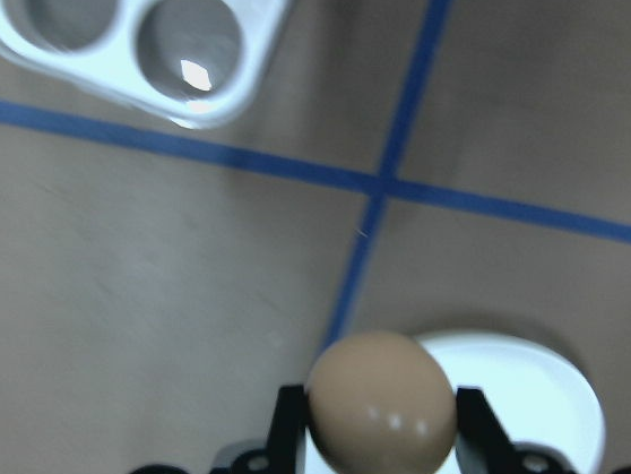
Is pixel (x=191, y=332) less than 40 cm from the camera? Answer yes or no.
yes
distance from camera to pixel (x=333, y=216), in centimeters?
25.5
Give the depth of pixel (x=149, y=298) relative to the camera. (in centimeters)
26.4
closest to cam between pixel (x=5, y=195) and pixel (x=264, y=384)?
pixel (x=5, y=195)
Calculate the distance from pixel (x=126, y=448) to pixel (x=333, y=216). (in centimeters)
18.0
